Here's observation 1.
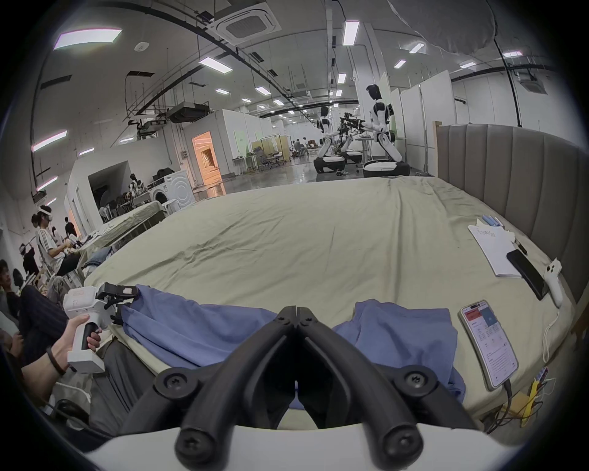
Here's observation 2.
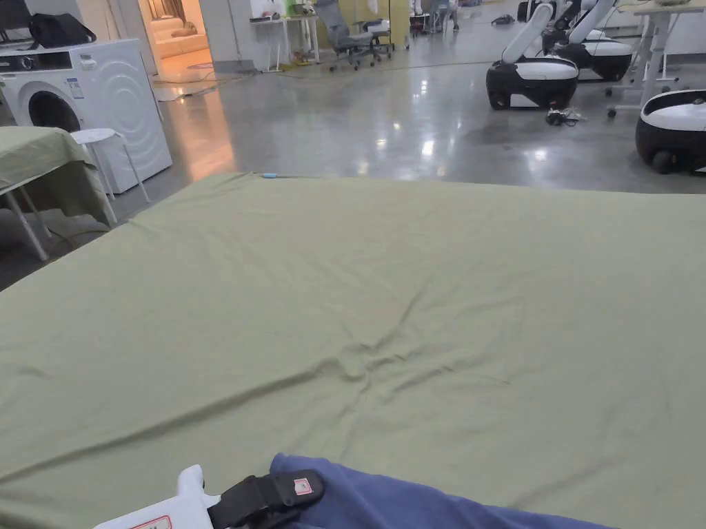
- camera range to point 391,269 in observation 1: 1.0 ft
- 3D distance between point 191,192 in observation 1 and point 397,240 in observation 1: 11.1 ft
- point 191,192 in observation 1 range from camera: 9.3 ft
